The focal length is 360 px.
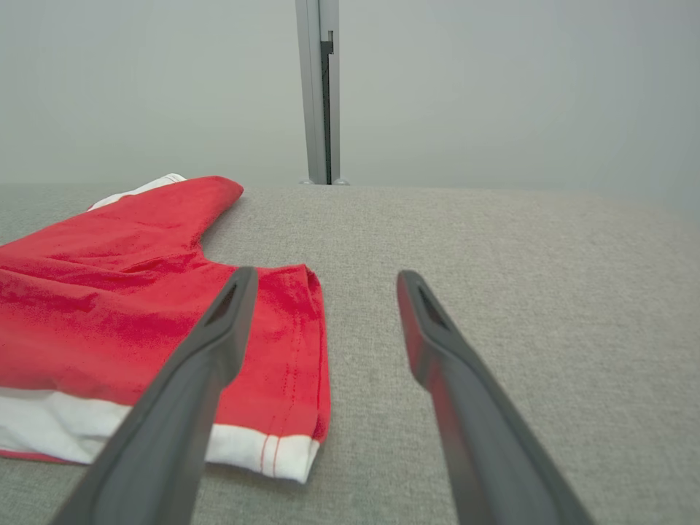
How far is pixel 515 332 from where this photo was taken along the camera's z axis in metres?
0.223

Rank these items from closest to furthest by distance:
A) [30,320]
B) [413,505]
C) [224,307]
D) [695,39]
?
[224,307], [413,505], [30,320], [695,39]

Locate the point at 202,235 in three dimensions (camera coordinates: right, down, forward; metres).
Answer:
(-0.131, -0.024, 0.307)

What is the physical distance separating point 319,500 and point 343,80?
0.630 metres

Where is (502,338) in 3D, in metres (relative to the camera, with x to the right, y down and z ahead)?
(0.091, 0.046, 0.218)

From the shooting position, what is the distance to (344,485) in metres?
0.153

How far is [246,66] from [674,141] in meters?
0.748

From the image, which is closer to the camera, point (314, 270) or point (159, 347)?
point (159, 347)

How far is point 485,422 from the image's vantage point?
66 mm

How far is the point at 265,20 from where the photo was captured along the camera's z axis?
0.564m

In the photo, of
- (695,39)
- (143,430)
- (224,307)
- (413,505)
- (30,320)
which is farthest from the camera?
(695,39)

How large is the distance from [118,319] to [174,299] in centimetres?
3.6

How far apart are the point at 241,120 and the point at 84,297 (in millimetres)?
540

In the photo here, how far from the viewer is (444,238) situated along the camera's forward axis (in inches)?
12.09

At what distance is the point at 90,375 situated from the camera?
0.495 ft

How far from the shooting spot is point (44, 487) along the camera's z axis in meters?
0.147

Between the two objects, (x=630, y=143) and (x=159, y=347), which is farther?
(x=630, y=143)

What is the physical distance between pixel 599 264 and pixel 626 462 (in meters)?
0.164

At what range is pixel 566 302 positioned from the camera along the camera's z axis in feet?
0.804

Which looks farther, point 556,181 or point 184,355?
point 556,181

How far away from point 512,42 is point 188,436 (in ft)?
2.269

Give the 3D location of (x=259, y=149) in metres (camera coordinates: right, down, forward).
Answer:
(-0.179, -0.222, 0.683)

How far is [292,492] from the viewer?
0.493 feet
